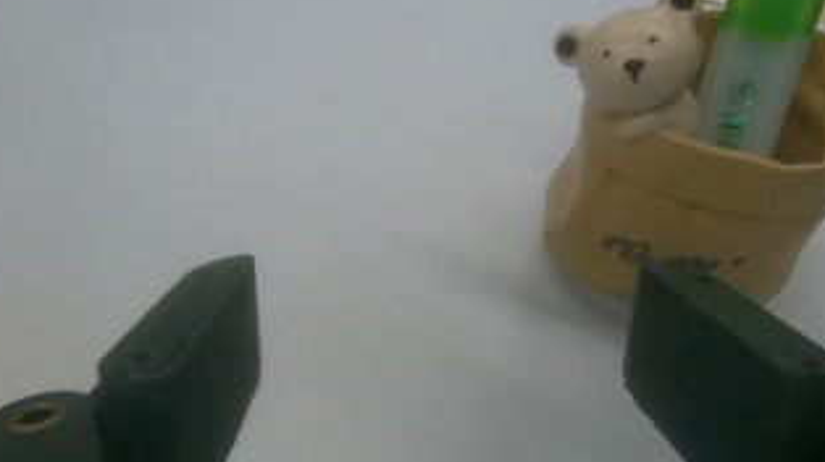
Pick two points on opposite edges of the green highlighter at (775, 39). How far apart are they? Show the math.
Physical size ≈ 2.4 cm
Endpoints: (720, 22), (805, 49)
Apparent size = √((805 - 720)² + (49 - 22)²) = 89 px
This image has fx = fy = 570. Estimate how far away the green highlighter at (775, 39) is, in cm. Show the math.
Depth = focal length × physical size / apparent size = 570 × 2.4 / 89 = 15.4 cm
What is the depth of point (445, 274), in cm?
22.6
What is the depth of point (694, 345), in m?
0.081
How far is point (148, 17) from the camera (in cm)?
36.6
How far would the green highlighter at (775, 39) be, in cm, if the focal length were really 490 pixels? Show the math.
Depth = focal length × physical size / apparent size = 490 × 2.4 / 89 = 13.2 cm
